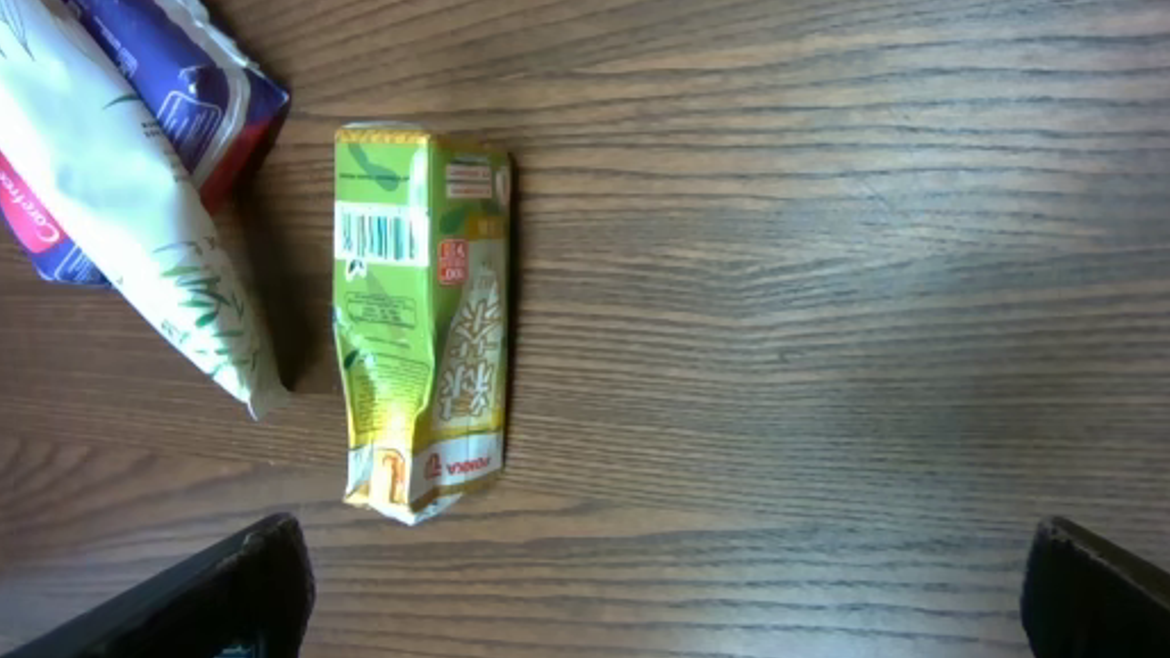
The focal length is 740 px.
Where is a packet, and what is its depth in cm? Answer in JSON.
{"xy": [424, 185], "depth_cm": 23.6}
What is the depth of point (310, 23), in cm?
32.0
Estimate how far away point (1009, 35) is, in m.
0.22
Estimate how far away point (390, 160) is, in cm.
23.9
